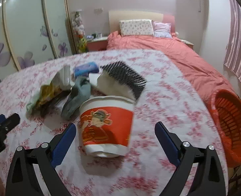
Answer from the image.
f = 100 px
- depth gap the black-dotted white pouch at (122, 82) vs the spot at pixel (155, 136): 35 millimeters
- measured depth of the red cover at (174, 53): 1102 millimeters
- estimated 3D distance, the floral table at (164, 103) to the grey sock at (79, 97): 169 millimeters
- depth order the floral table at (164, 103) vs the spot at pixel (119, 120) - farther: The floral table at (164, 103)
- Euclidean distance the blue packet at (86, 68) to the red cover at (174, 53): 1248 millimeters
